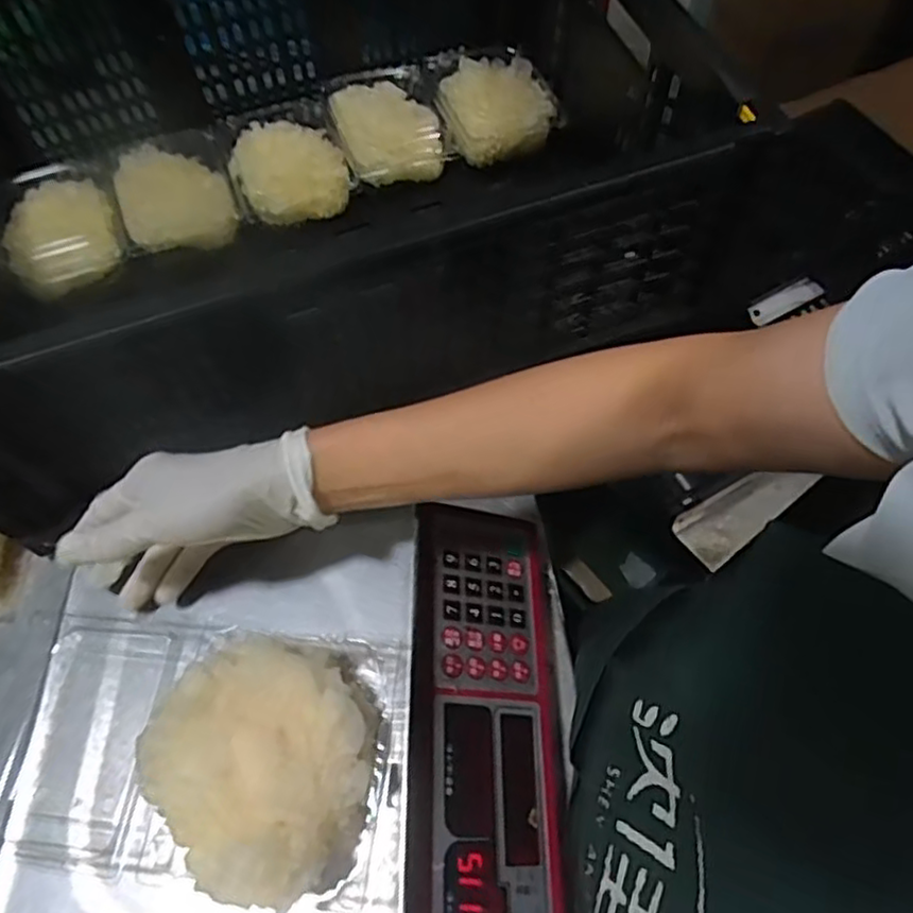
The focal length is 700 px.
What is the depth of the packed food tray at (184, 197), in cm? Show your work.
Opposite edges: (116, 197), (234, 197)
True span ≈ 11.5 cm
Apparent span = 234 - 116 = 118 px
Depth = focal length * true span / apparent span = 700 * 11.5 / 118 = 68.2 cm
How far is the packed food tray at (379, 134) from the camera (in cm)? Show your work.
Opposite edges: (336, 131), (441, 131)
True span ≈ 10.7 cm
Apparent span = 441 - 336 = 105 px
Depth = focal length * true span / apparent span = 700 * 10.7 / 105 = 71.3 cm
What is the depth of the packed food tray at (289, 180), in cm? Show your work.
Opposite edges: (229, 173), (349, 173)
True span ≈ 11.8 cm
Apparent span = 349 - 229 = 120 px
Depth = focal length * true span / apparent span = 700 * 11.8 / 120 = 68.8 cm
